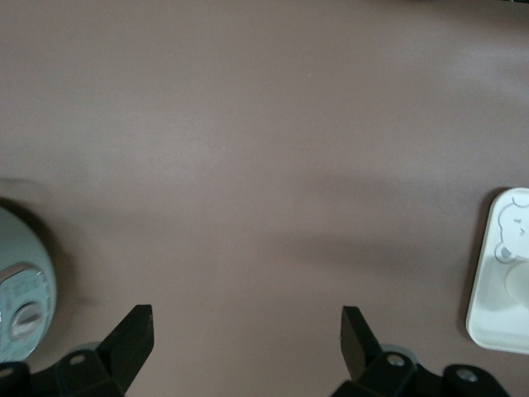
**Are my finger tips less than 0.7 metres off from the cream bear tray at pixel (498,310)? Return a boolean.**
true

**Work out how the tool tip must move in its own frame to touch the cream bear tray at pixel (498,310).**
right: 0.329 metres, down: 0.111 metres and forward: 0.265 metres

